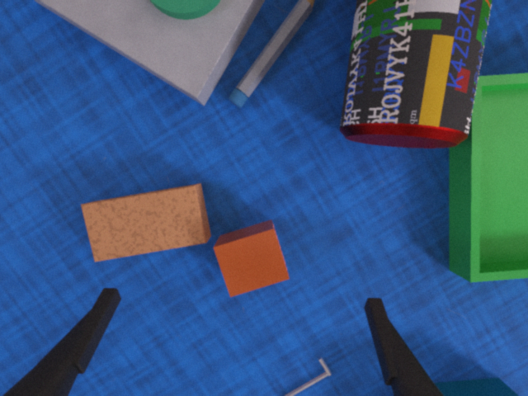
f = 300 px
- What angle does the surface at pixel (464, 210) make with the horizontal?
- 90°
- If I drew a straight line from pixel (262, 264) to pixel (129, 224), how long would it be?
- 8.6 cm
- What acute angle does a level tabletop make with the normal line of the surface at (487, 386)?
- 0°
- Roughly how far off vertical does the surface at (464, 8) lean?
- 78°
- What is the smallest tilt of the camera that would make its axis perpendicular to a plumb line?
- 84°
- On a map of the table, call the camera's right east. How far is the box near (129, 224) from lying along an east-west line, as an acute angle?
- 10°
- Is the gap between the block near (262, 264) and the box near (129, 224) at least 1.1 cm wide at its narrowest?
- no
